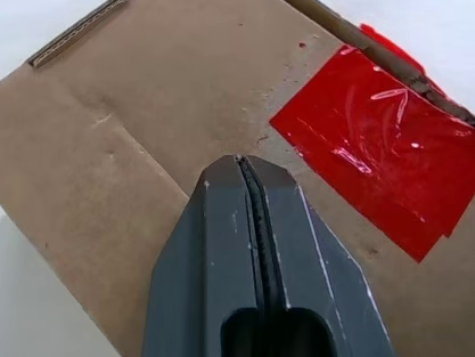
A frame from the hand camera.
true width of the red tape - 4.8cm
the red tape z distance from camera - 10.9cm
